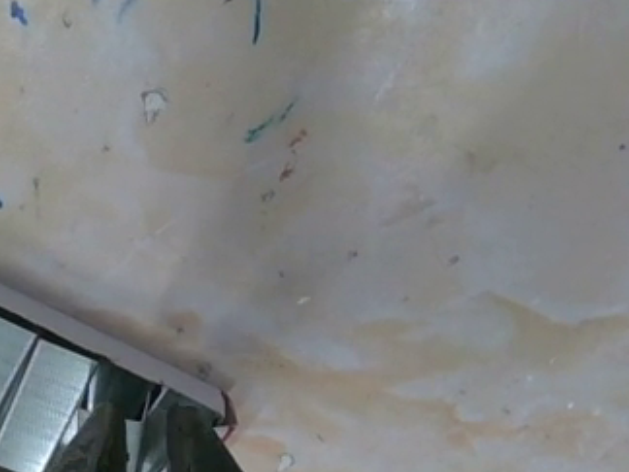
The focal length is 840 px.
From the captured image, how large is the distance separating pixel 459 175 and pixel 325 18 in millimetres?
36

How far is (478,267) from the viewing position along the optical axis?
0.159 meters

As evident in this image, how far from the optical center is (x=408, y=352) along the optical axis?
16.8cm

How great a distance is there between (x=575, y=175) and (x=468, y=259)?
2.2 cm

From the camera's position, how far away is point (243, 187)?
0.487 feet

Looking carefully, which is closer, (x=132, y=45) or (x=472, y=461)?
(x=132, y=45)

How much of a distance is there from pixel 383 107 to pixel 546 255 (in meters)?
0.041

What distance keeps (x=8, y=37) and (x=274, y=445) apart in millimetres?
99

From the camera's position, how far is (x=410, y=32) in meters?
0.137

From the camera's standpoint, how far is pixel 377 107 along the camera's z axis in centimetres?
14.3

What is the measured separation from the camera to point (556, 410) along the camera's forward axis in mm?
177

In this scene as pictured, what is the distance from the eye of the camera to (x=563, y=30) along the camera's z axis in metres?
0.138

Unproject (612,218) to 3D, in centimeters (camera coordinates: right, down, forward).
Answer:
(5.0, -0.3, 15.5)

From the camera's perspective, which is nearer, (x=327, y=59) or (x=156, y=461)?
(x=327, y=59)

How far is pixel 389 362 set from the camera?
168mm

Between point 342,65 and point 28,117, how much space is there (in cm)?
5.3

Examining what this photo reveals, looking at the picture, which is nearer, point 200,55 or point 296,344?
point 200,55

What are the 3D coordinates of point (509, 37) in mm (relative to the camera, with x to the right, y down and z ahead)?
(29, -30, 138)

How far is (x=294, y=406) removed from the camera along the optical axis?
0.173 m

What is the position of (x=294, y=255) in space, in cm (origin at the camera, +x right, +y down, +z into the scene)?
(-0.4, 0.4, 15.6)
